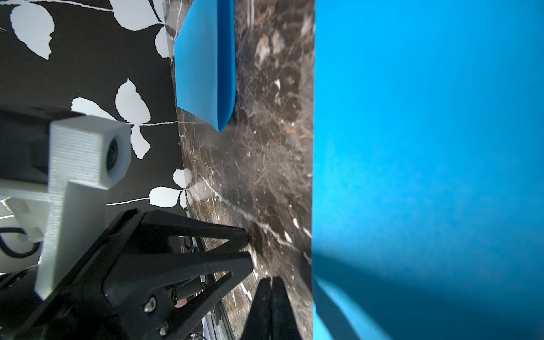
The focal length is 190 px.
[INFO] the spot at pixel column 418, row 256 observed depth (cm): 4.9
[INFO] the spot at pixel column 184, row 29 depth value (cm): 24.6
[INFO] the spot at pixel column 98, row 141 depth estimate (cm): 8.9
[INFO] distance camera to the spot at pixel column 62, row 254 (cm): 9.4
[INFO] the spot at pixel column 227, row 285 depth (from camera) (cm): 14.2
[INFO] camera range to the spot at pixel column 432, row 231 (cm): 4.6
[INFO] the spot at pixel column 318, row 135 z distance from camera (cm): 7.4
